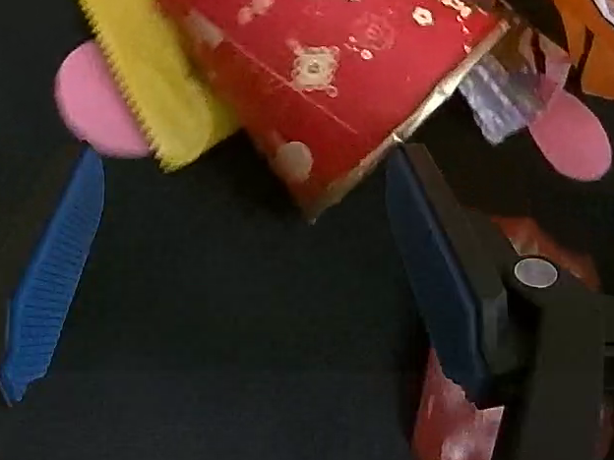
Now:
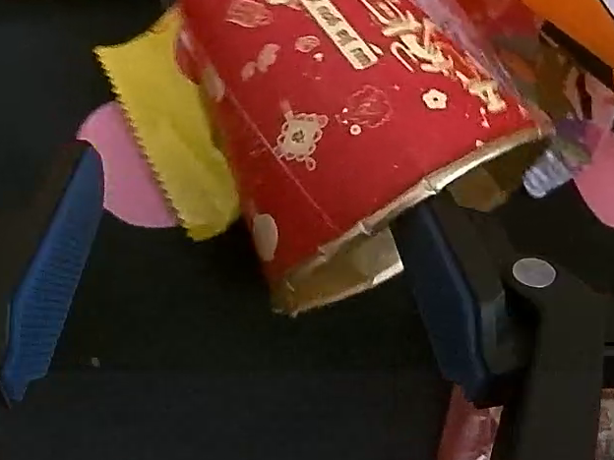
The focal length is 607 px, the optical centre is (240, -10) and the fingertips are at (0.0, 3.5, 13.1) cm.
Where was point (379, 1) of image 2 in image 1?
out of view
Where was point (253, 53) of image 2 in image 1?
out of view
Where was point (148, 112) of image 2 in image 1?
[125, 49]
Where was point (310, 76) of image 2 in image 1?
[309, 12]
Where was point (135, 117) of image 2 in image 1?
[113, 54]
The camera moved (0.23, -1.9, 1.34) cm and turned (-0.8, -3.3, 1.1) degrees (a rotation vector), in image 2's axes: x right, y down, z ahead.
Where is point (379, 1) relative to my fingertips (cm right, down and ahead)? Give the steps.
Match in image 1: out of view, so can't triangulate
Estimated depth ≈ 13.4 cm
Right of the camera = (x - centre x) * depth / focal length = (379 - 240) * 13.4 / 607 = 3.1 cm
Down from the camera = (y - centre y) * depth / focal length = (1 - (-10)) * 13.4 / 607 = 0.2 cm
From the fingertips = (right, down, depth) - fingertips = (3.1, 0.2, 13.4) - (0.0, 3.5, 13.1) = (3.1, -3.3, 0.3) cm
If I closed now, would that point be between the fingertips? no
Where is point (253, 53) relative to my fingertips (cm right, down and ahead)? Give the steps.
Match in image 1: out of view, so can't triangulate
Estimated depth ≈ 13.4 cm
Right of the camera = (x - centre x) * depth / focal length = (253 - 240) * 13.4 / 607 = 0.3 cm
Down from the camera = (y - centre y) * depth / focal length = (53 - (-10)) * 13.4 / 607 = 1.4 cm
From the fingertips = (right, down, depth) - fingertips = (0.3, 1.4, 13.4) - (0.0, 3.5, 13.1) = (0.3, -2.1, 0.3) cm
If I closed now, would that point be between the fingertips? no
